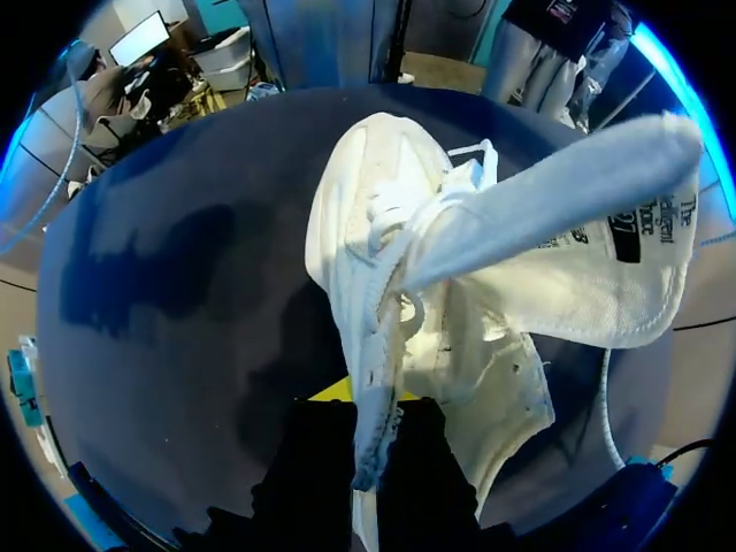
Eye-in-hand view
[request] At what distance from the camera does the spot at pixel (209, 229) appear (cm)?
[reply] 18.7 cm or so.
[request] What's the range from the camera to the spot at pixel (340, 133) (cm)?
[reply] Approximately 20.8 cm.
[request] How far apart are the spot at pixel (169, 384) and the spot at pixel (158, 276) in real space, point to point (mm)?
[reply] It comes to 107 mm.
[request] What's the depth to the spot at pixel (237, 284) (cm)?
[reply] 17.9 cm or so.
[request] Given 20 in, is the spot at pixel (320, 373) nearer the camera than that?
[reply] yes
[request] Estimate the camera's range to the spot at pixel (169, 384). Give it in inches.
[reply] That's 6.3 in.
